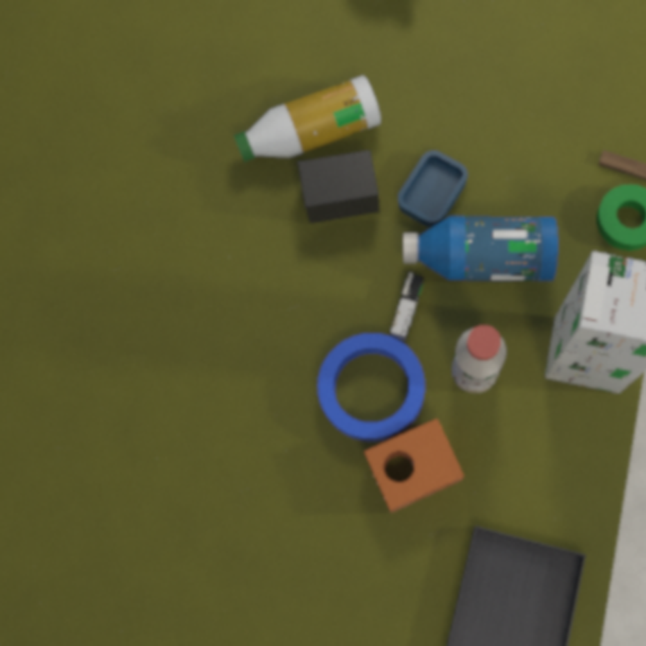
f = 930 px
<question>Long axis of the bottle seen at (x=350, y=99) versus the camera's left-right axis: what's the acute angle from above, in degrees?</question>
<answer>21</answer>
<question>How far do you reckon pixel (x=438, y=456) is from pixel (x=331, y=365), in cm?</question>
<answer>14.2</answer>
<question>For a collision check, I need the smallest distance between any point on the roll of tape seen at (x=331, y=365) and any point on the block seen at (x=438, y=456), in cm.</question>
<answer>0.7</answer>
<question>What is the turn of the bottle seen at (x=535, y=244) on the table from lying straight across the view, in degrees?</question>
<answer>2</answer>
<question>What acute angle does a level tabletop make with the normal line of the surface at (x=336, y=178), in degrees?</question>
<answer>90</answer>
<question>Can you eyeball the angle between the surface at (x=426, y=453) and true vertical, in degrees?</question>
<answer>90</answer>
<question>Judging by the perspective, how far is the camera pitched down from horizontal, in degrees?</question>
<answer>74</answer>
